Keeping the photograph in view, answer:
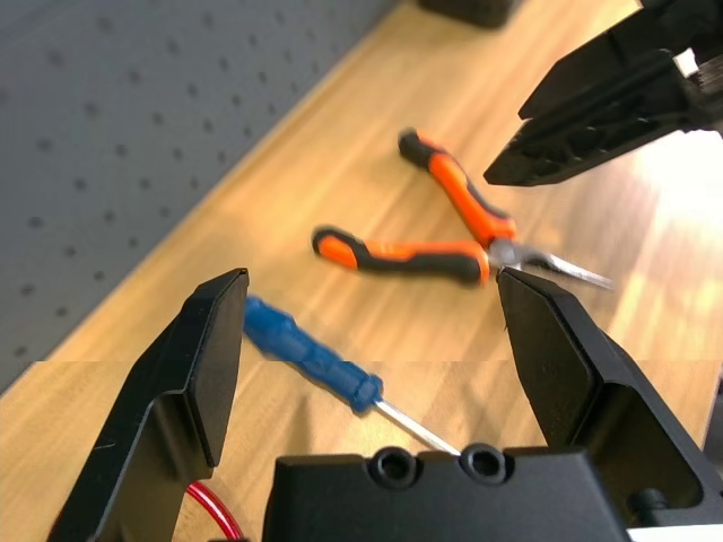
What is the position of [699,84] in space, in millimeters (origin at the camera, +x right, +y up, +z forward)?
(132, 73, 171)

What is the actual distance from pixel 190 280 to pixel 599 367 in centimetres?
23.3

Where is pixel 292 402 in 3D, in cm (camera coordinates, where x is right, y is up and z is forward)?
(-3.5, -6.8, 23.2)

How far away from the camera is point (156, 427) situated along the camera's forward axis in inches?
3.03

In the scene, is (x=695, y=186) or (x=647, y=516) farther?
(x=695, y=186)

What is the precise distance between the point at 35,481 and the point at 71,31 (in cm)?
20.8

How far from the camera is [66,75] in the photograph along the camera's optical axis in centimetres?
18.2

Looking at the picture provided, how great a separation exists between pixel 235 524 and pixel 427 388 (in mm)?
112

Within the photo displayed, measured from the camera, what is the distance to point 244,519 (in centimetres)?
20.5

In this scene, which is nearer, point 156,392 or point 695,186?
point 156,392

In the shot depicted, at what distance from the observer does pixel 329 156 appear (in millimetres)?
315

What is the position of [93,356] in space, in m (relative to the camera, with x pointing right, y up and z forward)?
(-0.146, -0.046, 0.241)

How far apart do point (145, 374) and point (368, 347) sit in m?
0.173

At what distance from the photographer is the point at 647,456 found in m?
0.076

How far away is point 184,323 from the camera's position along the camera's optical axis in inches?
3.73

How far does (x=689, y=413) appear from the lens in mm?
227

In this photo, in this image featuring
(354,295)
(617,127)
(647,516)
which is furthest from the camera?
(354,295)

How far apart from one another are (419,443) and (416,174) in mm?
176

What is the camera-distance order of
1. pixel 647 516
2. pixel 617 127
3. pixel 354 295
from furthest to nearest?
pixel 354 295 > pixel 617 127 > pixel 647 516

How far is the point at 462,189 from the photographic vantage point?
0.285m

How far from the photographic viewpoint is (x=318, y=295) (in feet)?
0.863

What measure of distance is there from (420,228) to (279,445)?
15.3 centimetres

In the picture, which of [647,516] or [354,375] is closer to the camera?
[647,516]
